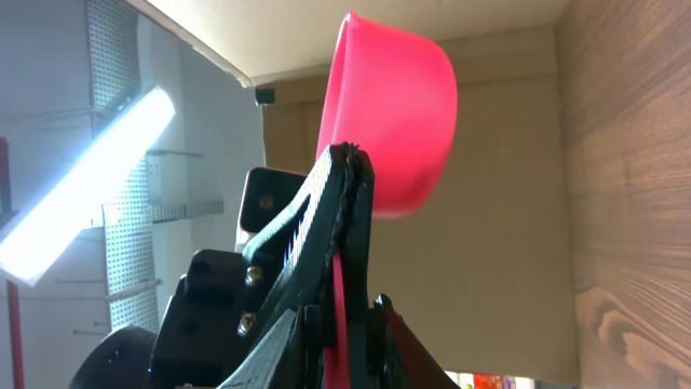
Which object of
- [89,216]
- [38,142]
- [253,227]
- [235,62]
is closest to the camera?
[253,227]

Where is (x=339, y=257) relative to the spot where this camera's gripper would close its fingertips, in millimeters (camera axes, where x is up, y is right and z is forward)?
(17, 0, 4)

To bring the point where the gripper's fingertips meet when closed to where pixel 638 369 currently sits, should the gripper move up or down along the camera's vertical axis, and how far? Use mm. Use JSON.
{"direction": "down", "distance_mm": 223}

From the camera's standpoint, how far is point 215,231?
2406 millimetres

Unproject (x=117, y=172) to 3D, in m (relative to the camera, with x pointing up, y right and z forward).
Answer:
(0.105, -1.094, 1.691)

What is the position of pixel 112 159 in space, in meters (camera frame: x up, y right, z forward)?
(0.165, -1.099, 1.666)

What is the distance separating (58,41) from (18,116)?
1.499 ft

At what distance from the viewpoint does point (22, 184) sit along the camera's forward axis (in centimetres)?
185.7

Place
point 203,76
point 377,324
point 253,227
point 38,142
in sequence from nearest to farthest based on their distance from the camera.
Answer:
point 377,324, point 253,227, point 38,142, point 203,76

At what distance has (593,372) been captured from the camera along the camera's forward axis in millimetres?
674

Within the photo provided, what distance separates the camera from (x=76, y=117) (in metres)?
1.828

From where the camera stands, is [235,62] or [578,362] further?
[235,62]

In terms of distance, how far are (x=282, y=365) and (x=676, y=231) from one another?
0.532 meters

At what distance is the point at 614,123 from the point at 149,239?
2.187m

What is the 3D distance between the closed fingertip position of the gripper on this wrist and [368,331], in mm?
8

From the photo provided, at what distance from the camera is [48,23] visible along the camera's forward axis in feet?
6.086

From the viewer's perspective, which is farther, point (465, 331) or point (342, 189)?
point (465, 331)

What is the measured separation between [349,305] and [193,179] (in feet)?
8.419

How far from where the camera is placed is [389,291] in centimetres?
88.3

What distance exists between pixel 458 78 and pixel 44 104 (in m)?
2.136

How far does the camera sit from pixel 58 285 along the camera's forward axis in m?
1.880

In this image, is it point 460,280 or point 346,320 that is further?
point 460,280

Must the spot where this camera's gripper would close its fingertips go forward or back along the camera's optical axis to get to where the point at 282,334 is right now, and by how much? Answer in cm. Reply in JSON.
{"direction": "back", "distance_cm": 2.0}

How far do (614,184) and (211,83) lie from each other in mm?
2438

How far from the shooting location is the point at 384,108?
0.122m

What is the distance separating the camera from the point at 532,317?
782 mm

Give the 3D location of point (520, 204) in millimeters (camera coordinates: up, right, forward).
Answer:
(-25, 407, 791)
